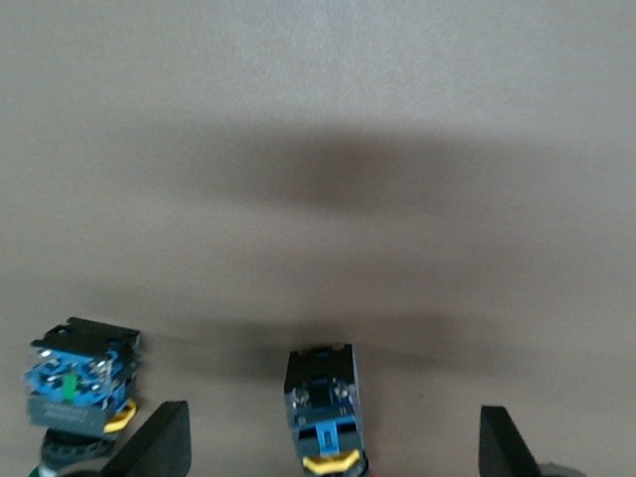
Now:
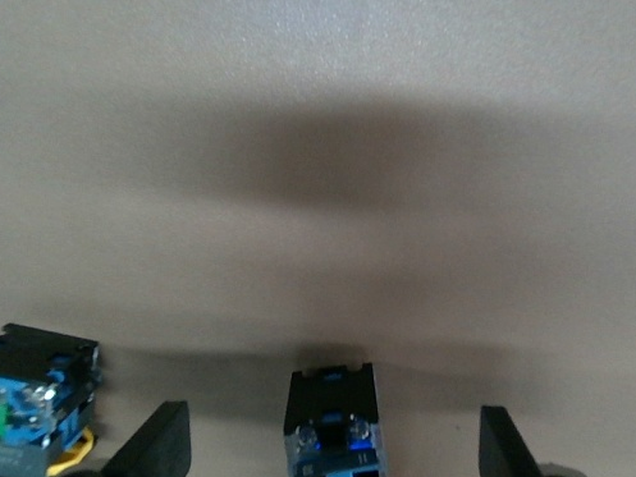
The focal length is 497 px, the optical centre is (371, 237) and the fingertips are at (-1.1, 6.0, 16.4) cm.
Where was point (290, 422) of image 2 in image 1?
[288, 384]
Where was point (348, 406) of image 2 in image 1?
[332, 372]
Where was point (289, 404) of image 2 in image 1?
[288, 372]
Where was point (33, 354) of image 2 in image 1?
[94, 339]
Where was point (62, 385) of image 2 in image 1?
[115, 361]
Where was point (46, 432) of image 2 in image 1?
[105, 396]
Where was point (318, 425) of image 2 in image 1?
[309, 386]
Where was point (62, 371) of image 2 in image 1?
[115, 351]
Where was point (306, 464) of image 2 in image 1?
[301, 416]
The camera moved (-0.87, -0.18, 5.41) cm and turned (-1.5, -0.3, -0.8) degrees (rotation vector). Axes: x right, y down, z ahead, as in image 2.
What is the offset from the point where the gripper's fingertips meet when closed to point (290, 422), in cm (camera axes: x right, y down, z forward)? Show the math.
Same point in image 1: (288, 384)
Lens distortion: small
Corrected for the turn = (288, 384) rotated by (1.5, 0.3, 0.8) degrees = (289, 369)
Shift in y = 369 - 422 = -53 px
Pixels from centre = 369 - 237 = 132 px
Depth = (focal length × move down - pixels from centre × move ahead) / shift = (497 × (-0.18) - 132 × 5.41) / (-53) = (-89.46 - 714.12) / (-53) = -803.58 / (-53) = 15.2 cm
Right of the camera = (x - centre x) × depth / focal length = (290 - 371) × 15.2 / 497 = -2.5 cm
Down from the camera = (y - centre y) × depth / focal length = (422 - 237) × 15.2 / 497 = 5.7 cm
Offset = (right, down, depth) - fingertips = (-2.5, 5.7, 15.2) - (-1.1, 6.0, 16.4) = (-1.4, -0.3, -1.2) cm
Is that point where the fingertips would close? yes
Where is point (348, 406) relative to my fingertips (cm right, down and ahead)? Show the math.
Same point in image 1: (332, 372)
Lens distortion: small
Corrected for the turn = (332, 372) rotated by (1.5, 0.3, 0.8) degrees = (333, 358)
Shift in y = 358 - 406 = -48 px
Pixels from centre = 358 - 237 = 121 px
Depth = (focal length × move down - pixels from centre × move ahead) / shift = (497 × (-0.18) - 121 × 5.41) / (-48) = (-89.46 - 654.61) / (-48) = -744.07 / (-48) = 15.5 cm
Right of the camera = (x - centre x) × depth / focal length = (348 - 371) × 15.5 / 497 = -0.7 cm
Down from the camera = (y - centre y) × depth / focal length = (406 - 237) × 15.5 / 497 = 5.3 cm
Offset = (right, down, depth) - fingertips = (-0.7, 5.3, 15.5) - (-1.1, 6.0, 16.4) = (0.4, -0.7, -0.9) cm
Is that point where the fingertips would close? yes
